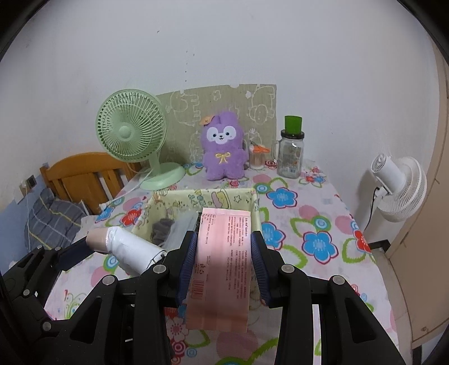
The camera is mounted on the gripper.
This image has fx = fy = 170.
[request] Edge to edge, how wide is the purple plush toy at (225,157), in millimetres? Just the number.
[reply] 124
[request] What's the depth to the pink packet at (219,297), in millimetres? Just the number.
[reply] 97
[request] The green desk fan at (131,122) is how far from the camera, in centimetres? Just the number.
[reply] 36.7
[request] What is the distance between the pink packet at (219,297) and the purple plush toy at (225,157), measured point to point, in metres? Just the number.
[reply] 0.443
